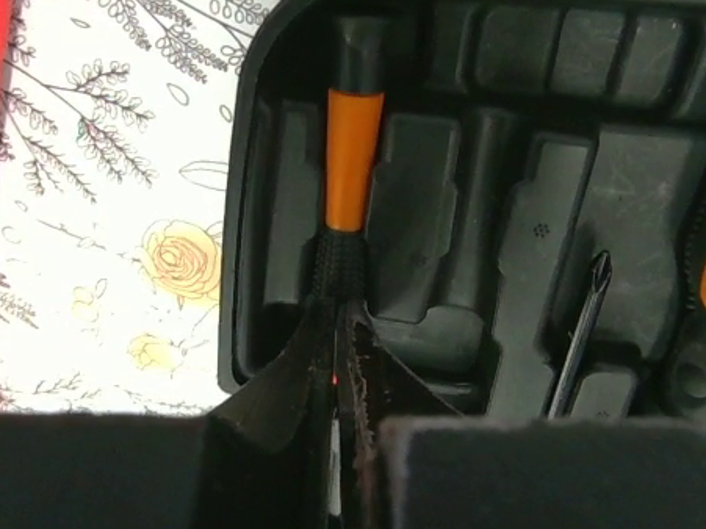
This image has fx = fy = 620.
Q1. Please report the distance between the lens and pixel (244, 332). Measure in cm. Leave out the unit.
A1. 15.3

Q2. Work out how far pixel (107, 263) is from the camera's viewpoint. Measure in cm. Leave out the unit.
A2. 18.3

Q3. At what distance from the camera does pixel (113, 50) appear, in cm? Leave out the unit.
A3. 14.9

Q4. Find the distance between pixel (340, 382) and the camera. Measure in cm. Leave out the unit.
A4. 9.4

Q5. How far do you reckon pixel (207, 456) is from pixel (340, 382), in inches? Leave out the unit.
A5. 2.5

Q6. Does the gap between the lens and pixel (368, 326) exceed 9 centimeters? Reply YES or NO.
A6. YES

